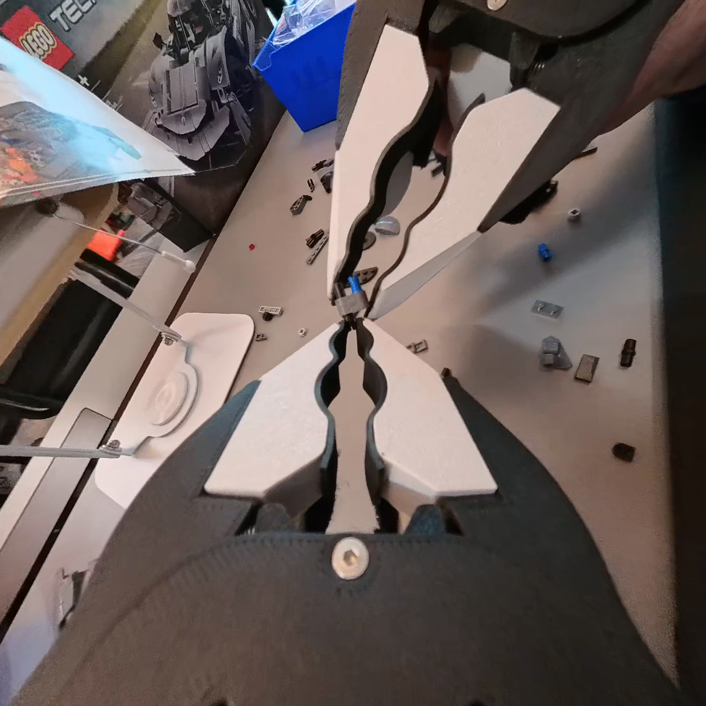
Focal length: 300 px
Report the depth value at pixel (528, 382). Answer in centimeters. It's 18.8 centimeters away.
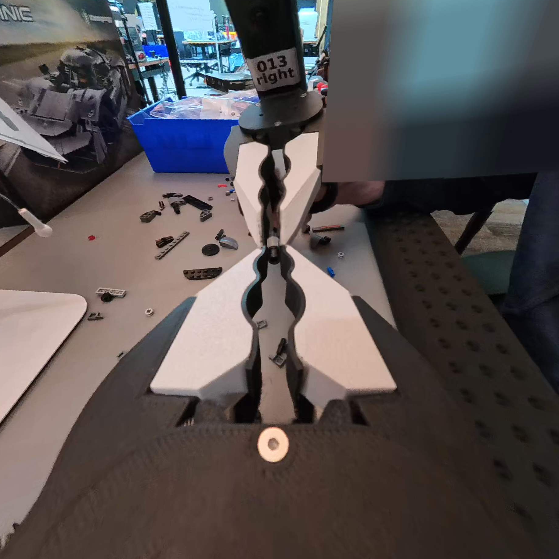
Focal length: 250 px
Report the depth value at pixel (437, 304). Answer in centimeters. It's 24.7 centimeters away.
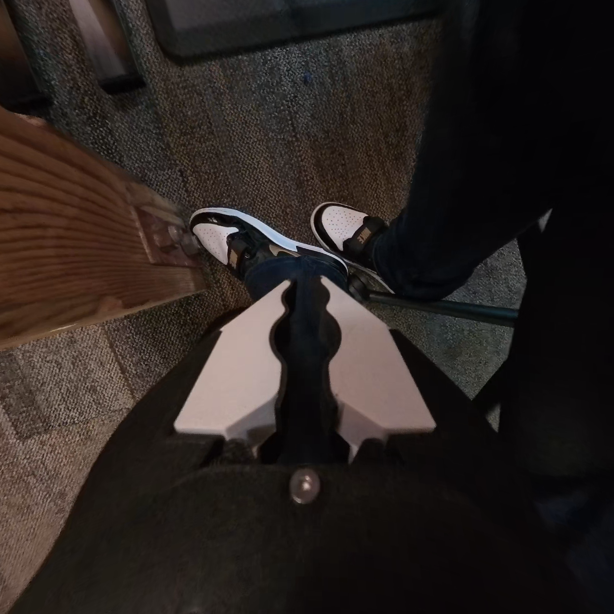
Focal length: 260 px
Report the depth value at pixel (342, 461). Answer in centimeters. It's 17.8 centimeters away.
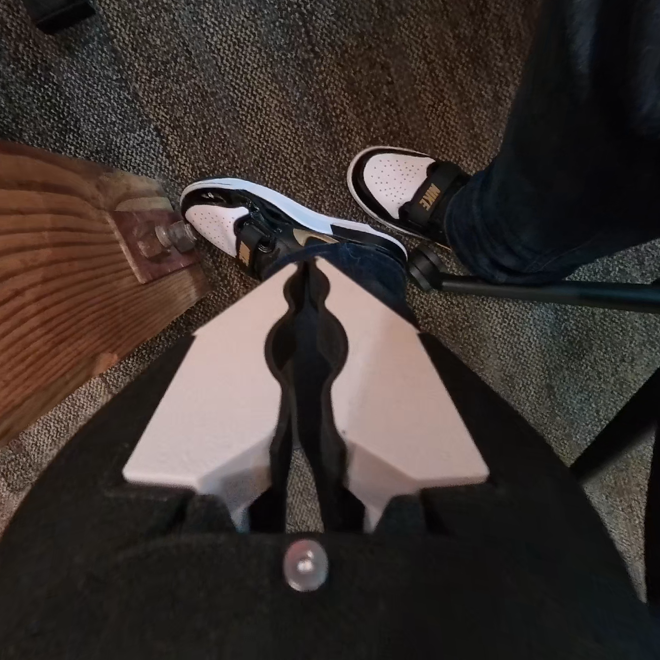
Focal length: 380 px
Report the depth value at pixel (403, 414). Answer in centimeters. It's 7.7 centimeters away.
